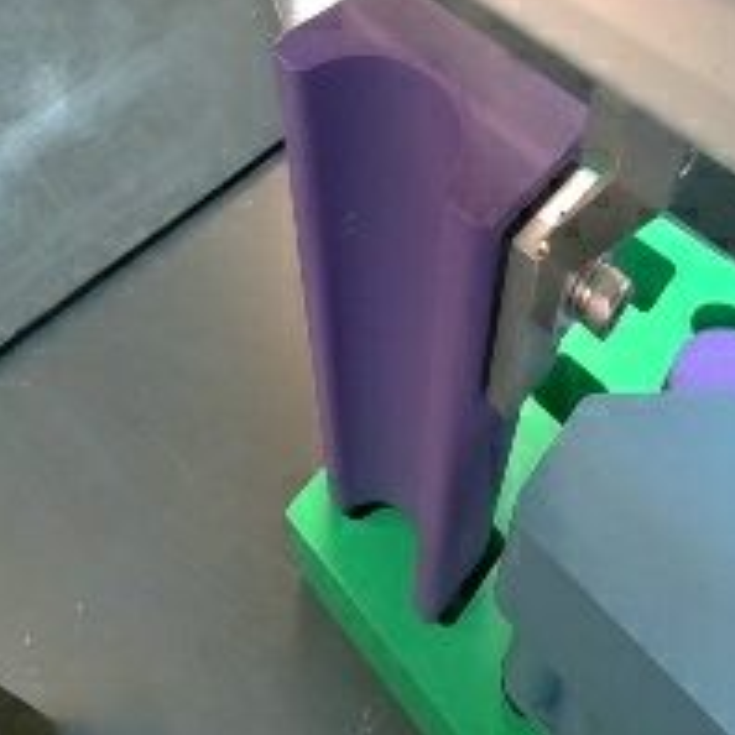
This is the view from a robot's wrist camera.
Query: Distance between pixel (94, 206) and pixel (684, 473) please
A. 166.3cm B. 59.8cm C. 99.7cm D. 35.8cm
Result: D. 35.8cm
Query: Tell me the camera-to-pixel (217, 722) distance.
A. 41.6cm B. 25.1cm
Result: B. 25.1cm
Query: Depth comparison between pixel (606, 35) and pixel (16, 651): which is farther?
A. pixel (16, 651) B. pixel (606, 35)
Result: A. pixel (16, 651)
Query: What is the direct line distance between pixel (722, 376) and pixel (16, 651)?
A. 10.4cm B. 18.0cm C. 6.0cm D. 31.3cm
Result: D. 31.3cm
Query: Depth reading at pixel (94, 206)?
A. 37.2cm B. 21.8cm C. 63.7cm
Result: A. 37.2cm
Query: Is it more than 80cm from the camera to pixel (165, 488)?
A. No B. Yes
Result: A. No
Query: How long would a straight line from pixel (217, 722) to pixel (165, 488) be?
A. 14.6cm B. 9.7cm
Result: B. 9.7cm
